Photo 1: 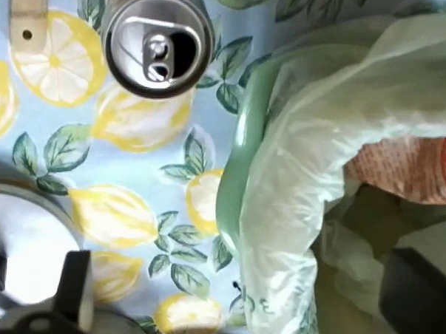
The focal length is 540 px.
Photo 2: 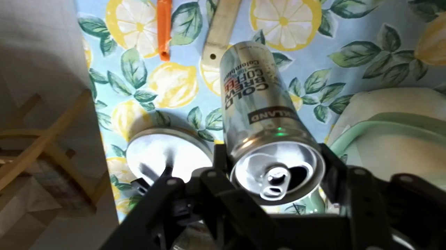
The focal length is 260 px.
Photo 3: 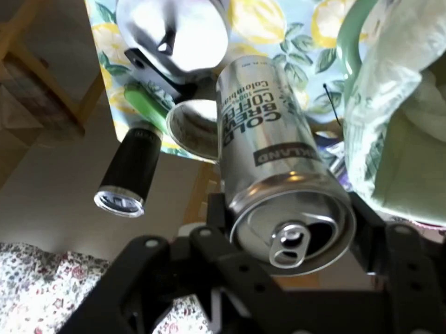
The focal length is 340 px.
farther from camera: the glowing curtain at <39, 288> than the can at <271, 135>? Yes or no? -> Yes
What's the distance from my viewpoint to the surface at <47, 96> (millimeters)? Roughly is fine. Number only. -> 1211
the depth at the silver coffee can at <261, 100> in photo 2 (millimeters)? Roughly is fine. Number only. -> 153
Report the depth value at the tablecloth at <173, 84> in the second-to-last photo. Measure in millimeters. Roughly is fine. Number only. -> 358
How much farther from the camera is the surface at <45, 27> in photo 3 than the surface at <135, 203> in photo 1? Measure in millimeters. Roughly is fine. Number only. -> 1013
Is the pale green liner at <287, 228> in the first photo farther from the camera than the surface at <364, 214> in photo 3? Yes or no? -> Yes
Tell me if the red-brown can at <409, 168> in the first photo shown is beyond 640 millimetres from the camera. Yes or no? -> No
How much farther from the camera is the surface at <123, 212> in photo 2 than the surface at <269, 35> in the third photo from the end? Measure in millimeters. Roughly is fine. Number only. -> 167
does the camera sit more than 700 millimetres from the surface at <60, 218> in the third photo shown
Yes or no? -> Yes
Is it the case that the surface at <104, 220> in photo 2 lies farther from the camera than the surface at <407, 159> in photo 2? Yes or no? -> Yes
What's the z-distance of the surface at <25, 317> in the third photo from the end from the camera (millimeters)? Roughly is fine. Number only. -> 109
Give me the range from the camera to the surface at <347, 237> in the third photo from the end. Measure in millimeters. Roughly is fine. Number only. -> 458
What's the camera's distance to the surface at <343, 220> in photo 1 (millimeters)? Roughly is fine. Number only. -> 477
